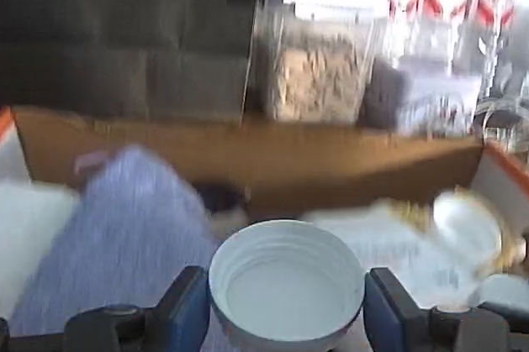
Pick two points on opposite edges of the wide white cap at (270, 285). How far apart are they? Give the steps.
True size ≈ 3.5 cm
Opposite edges: (212, 258), (352, 323)
Size in pixels = sqrt((352 - 212)^2 + (323 - 258)^2) = 154 px
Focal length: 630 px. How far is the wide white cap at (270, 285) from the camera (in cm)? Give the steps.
Depth = focal length * true size / size in pixels = 630 * 3.5 / 154 = 14.3 cm
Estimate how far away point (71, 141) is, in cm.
38.1
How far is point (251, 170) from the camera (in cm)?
40.6
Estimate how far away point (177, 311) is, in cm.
11.1
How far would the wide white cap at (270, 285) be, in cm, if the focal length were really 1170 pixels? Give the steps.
Depth = focal length * true size / size in pixels = 1170 * 3.5 / 154 = 26.6 cm
